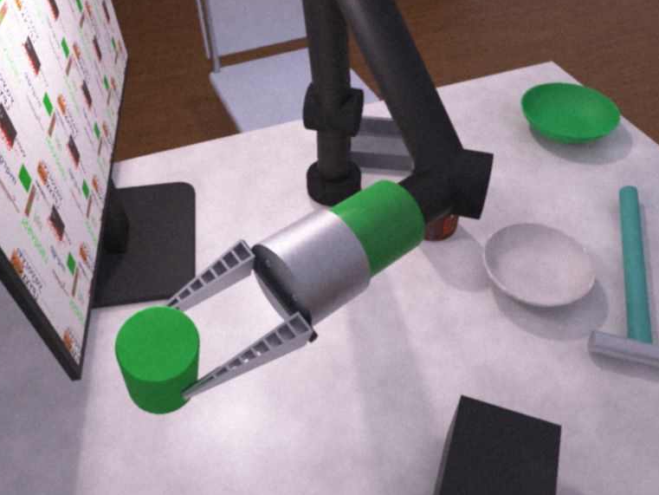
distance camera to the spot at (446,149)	50 cm
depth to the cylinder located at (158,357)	35 cm
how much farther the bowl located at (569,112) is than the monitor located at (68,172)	44 cm
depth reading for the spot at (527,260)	75 cm
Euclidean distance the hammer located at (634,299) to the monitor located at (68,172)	65 cm
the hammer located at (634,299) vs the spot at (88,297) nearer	The spot at (88,297)
